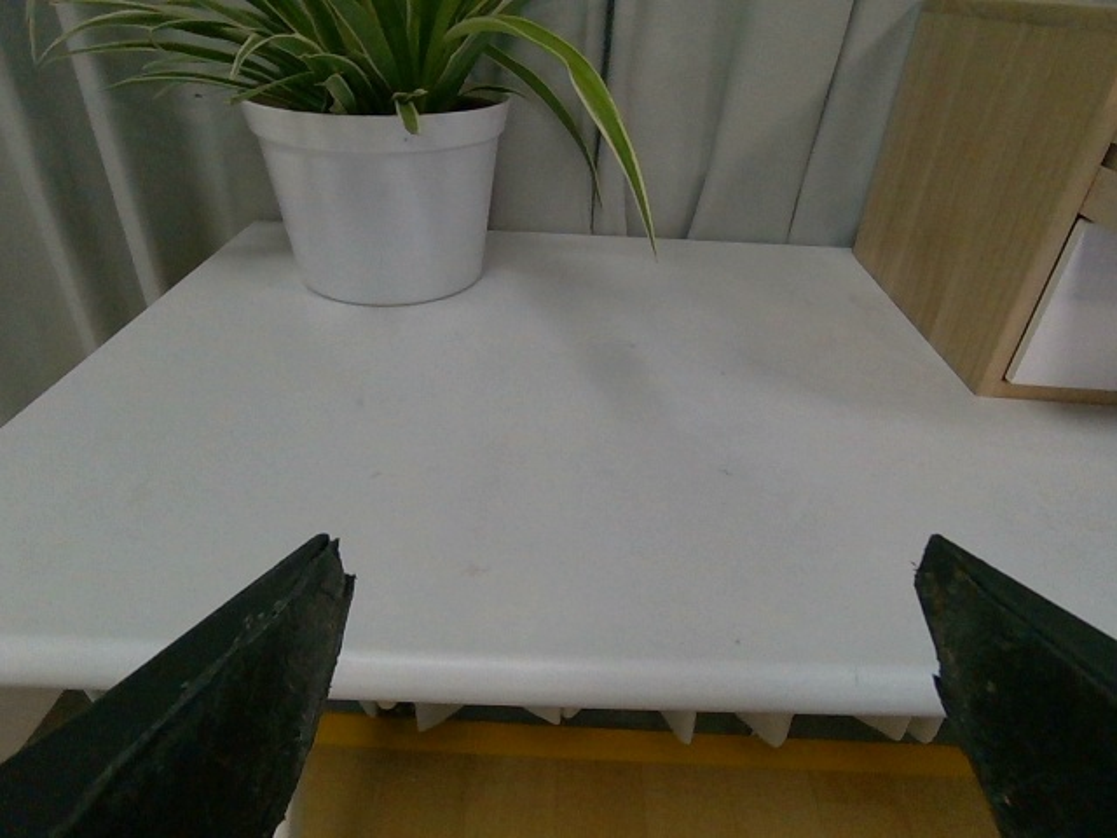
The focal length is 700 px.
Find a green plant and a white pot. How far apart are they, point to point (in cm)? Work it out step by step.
Green plant: pixel (323, 56), depth ≈ 37.0 cm
White pot: pixel (381, 201), depth ≈ 44.7 cm
Offset in the image plane ≈ 5.4 cm
Depth offset = 44.7 - 37.0 = 7.7 cm
Total distance = √(offset in the image plane² + depth offset²) = √(5.4² + 7.7²) = 9.4 cm
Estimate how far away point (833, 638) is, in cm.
27.2
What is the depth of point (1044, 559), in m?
0.32
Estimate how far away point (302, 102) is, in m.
0.42
